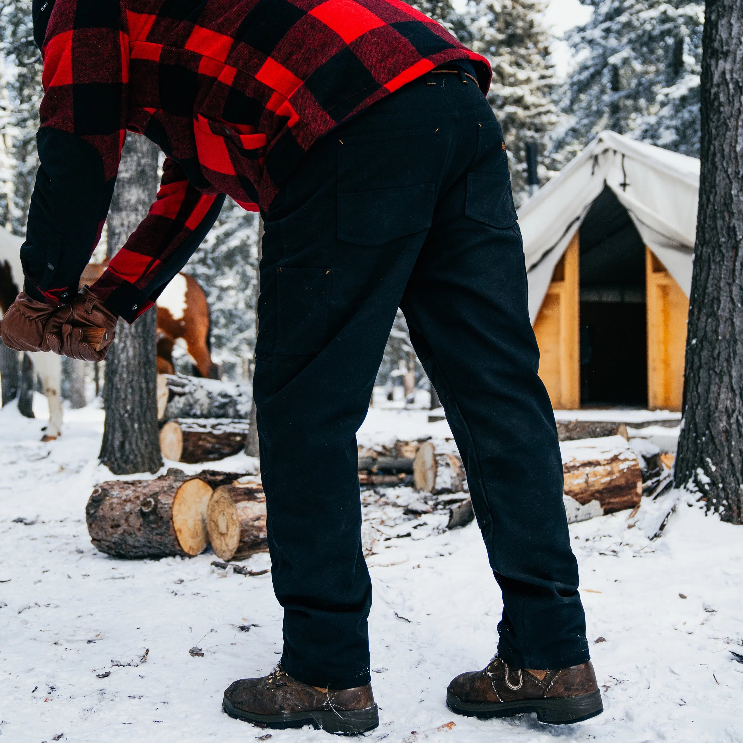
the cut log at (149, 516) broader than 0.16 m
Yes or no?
Yes.
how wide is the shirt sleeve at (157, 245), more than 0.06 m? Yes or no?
Yes.
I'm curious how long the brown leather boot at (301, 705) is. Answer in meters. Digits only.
0.31
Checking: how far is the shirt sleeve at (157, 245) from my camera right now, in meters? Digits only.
2.19
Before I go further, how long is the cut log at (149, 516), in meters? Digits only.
0.38
